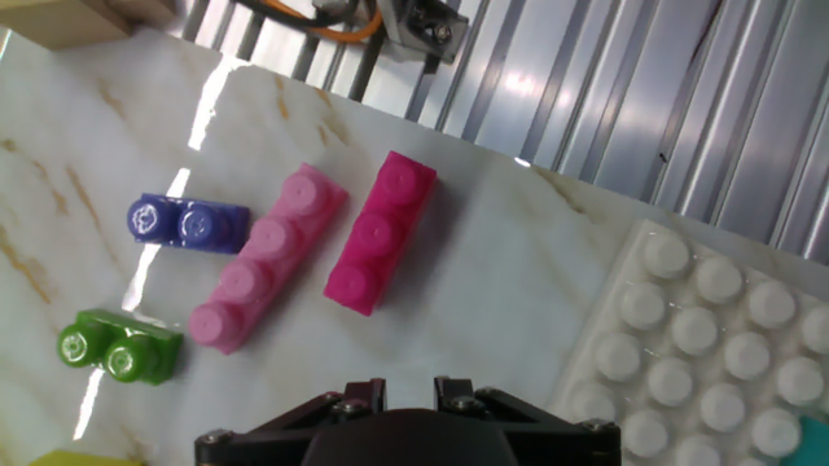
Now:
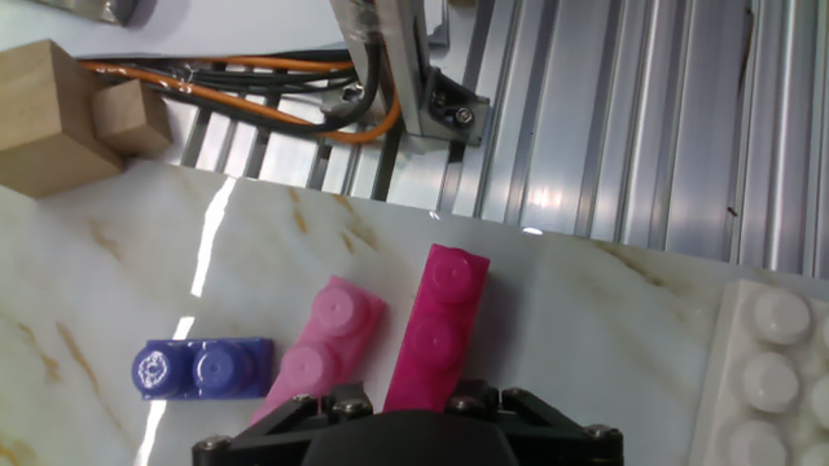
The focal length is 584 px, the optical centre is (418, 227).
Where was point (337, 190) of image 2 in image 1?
[319, 84]
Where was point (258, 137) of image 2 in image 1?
[253, 21]
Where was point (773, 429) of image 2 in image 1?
[637, 342]
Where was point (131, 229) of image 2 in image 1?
[134, 92]
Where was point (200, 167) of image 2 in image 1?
[198, 43]
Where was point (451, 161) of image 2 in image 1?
[425, 72]
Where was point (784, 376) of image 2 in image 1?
[655, 303]
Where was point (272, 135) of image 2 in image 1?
[266, 20]
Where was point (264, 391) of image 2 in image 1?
[237, 249]
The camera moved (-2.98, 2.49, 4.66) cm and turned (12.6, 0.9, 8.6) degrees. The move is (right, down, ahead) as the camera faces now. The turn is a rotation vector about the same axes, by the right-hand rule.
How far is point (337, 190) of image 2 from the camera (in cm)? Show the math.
Match in image 1: (319, 84)
Lens distortion: small
Without the rotation = (319, 84) rotated by (-12.6, -0.9, -8.6) degrees = (302, 231)
Parallax in y = 231 - 190 = 41 px
Pixels from centre = 231 - 227 = 4 px
Depth = (focal length × move down - pixels from centre × move ahead) / parallax = (584 × 2.49 - 4 × 4.66) / 41 = (1454.16 - 18.64) / 41 = 1435.52 / 41 = 35.0 cm
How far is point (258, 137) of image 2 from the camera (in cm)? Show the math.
Match in image 1: (253, 21)
Lens distortion: small
Without the rotation = (253, 21) rotated by (-12.6, -0.9, -8.6) degrees = (232, 182)
Parallax in y = 182 - 137 = 45 px
Pixels from centre = 182 - 227 = -45 px
Depth = (focal length × move down - pixels from centre × move ahead) / parallax = (584 × 2.49 - (-45) × 4.66) / 45 = (1454.16 - (-209.7)) / 45 = 1663.86 / 45 = 37.0 cm
